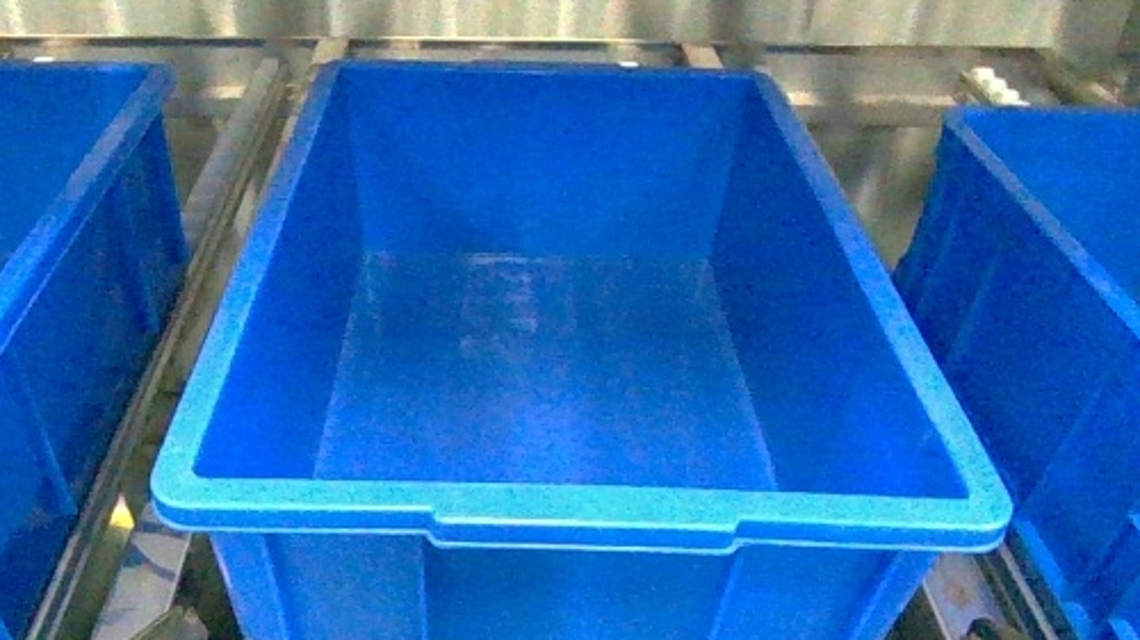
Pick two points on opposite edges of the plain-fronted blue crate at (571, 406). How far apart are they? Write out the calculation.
Real size ≈ 35.8 cm
Edge pixels: (194, 376), (944, 389)
Size in pixels = √((944 - 194)² + (389 - 376)²) = 750 px
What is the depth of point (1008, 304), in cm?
60.5
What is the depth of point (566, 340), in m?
0.75
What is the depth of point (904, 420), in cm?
44.5
